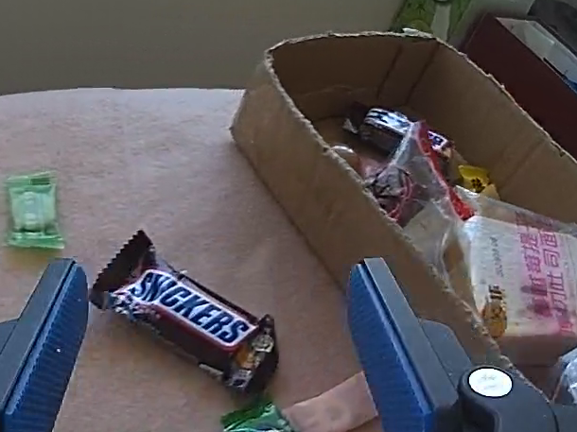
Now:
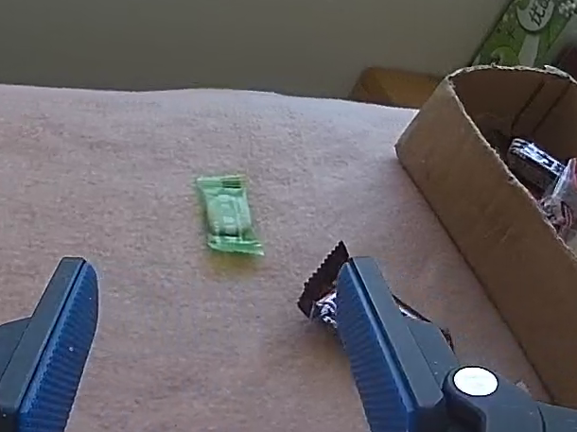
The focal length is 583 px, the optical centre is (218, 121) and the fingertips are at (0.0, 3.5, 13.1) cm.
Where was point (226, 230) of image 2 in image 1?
[27, 226]
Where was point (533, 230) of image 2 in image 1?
[355, 204]
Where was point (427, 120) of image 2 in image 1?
[250, 99]
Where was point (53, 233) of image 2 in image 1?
out of view
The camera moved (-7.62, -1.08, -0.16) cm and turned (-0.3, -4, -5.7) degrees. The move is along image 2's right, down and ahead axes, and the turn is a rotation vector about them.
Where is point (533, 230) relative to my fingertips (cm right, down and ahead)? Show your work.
Match in image 1: (355, 204)
Lens distortion: too large to triangulate
Depth ~ 24.3 cm
Right of the camera ~ 14.9 cm
Down from the camera ~ 5.2 cm
From the fingertips = (right, down, depth) - fingertips = (14.9, 5.2, 24.3) - (0.0, 3.5, 13.1) = (14.9, 1.7, 11.2) cm
Is that point where the fingertips would close? no
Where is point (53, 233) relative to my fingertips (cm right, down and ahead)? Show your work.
Match in image 1: out of view, so can't triangulate
Depth ~ 23.3 cm
Right of the camera ~ -6.9 cm
Down from the camera ~ 4.7 cm
From the fingertips = (right, down, depth) - fingertips = (-6.9, 4.7, 23.3) - (0.0, 3.5, 13.1) = (-6.9, 1.2, 10.2) cm
Is that point where the fingertips would close? no
